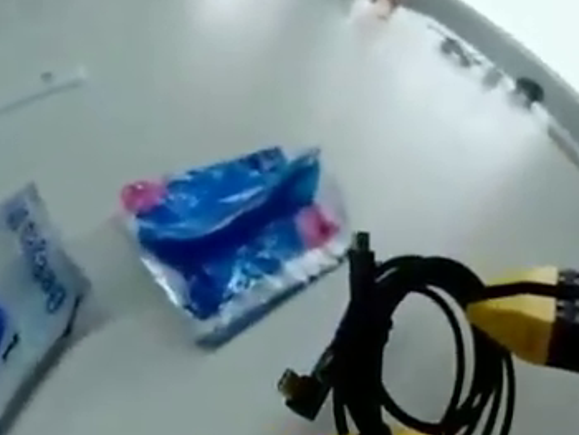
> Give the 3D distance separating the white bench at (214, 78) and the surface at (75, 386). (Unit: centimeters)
30.5 cm
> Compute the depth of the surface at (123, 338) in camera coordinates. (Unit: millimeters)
159 mm
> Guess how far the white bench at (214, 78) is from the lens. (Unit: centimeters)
34.5 cm
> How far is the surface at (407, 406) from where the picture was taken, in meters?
0.177 m
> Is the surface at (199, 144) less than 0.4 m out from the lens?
yes
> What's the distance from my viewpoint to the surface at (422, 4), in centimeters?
189.6 cm
